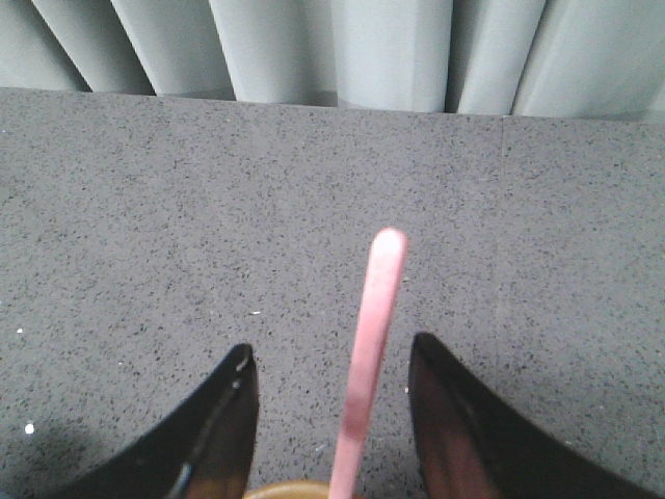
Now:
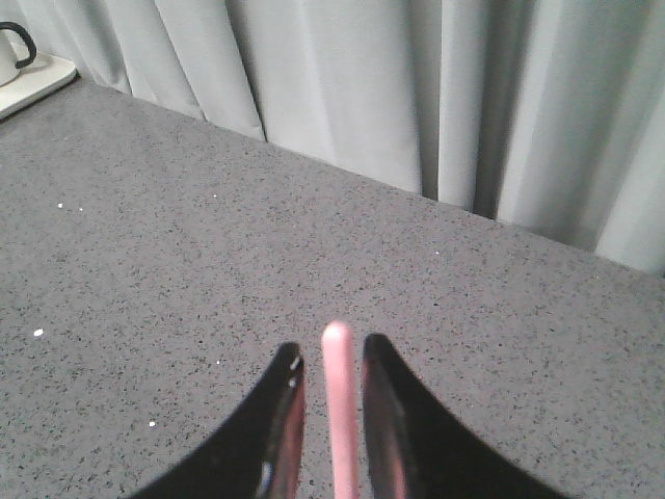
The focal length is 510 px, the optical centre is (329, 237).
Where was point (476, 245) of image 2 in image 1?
[122, 123]
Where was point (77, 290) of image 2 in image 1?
out of view
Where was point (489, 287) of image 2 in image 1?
[133, 157]
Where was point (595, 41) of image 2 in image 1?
out of view
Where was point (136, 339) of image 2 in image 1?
out of view
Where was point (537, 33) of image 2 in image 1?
out of view
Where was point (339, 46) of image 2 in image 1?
out of view
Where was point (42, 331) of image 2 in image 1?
out of view
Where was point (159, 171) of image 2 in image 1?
out of view
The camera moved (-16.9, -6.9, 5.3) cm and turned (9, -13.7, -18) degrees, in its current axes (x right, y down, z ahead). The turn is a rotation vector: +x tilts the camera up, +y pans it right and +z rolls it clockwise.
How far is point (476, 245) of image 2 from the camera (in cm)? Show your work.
Match in image 1: (122, 123)
Lens distortion: small
Without the rotation = (122, 123) rotated by (-9, 13.7, 18) degrees = (285, 173)
Parallax in x = 285 - 476 = -191 px
Pixels from centre = 285 - 329 = -44 px
Depth = (focal length * move right - pixels from centre * move ahead) / parallax = (510 * (-16.9) - (-44) * 5.3) / (-191) = (-8619 - (-233.2)) / (-191) = -8385.8 / (-191) = 43.9 cm
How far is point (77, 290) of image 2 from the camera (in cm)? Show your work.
Match in image 1: out of view, so can't triangulate
Depth: about 44.7 cm
